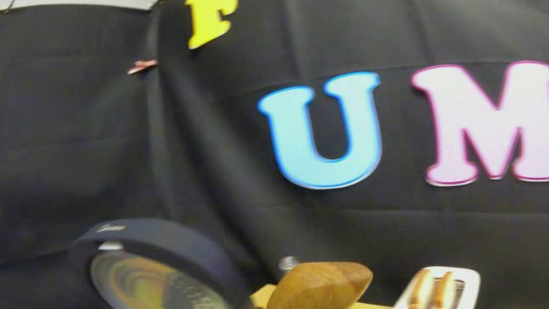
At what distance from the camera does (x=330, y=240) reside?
27.39 inches

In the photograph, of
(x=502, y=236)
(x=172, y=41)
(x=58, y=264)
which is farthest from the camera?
(x=172, y=41)

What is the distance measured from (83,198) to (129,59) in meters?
0.739

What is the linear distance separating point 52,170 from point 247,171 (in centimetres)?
77.4

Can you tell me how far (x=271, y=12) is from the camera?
2.428ft

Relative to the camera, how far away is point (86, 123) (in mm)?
945

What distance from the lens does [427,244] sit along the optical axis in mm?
570

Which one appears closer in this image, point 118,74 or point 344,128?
point 344,128

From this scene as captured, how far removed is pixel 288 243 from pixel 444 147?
1.723ft

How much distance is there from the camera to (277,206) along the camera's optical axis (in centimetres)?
77.3

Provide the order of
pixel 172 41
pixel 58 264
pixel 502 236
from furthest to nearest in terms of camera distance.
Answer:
pixel 172 41
pixel 58 264
pixel 502 236

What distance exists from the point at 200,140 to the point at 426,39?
75.3 cm

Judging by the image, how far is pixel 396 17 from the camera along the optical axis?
1.840 feet

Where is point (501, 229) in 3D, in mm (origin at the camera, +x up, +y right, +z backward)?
(-177, 539, -450)

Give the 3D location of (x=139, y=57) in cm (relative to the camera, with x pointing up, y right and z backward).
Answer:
(53.3, -62.1, -108.5)

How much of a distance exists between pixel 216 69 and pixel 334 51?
39.5cm

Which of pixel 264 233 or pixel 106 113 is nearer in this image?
pixel 264 233

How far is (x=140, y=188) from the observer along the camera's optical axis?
1.030m

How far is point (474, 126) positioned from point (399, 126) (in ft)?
0.619

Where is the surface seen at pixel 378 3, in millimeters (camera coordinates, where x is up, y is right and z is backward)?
(468, 267, -577)

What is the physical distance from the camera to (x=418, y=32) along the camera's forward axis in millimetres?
533

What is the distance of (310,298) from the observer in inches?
2.91

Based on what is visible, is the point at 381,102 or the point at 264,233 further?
the point at 264,233
